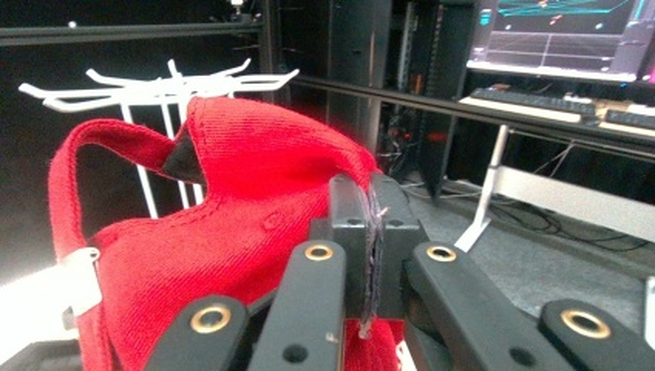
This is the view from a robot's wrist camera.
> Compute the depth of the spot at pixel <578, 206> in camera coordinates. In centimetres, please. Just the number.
148.9
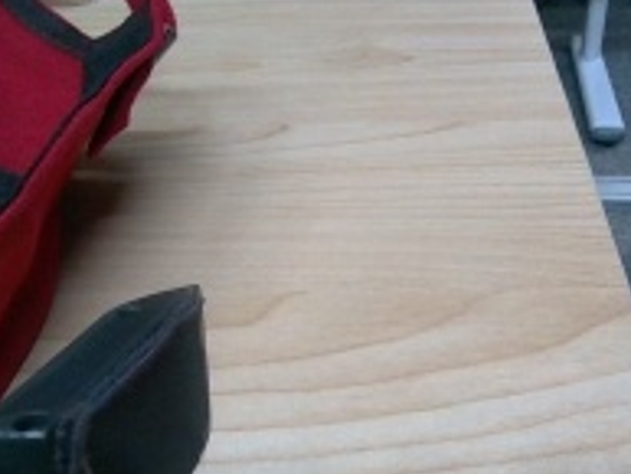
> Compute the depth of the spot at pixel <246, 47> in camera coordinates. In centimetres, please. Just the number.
34.5
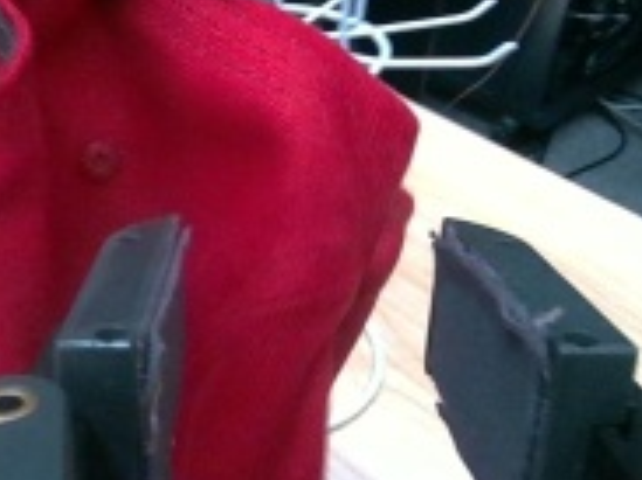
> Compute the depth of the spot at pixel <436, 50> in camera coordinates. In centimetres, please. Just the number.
183.0
